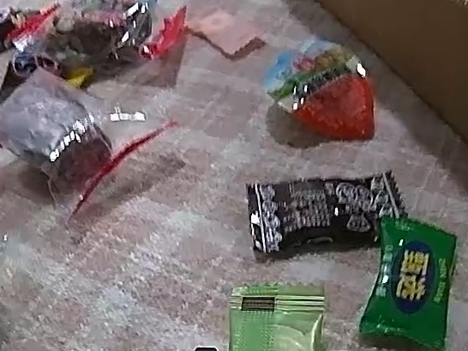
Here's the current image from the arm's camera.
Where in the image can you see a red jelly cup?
(x=327, y=98)
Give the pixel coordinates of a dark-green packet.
(x=412, y=282)
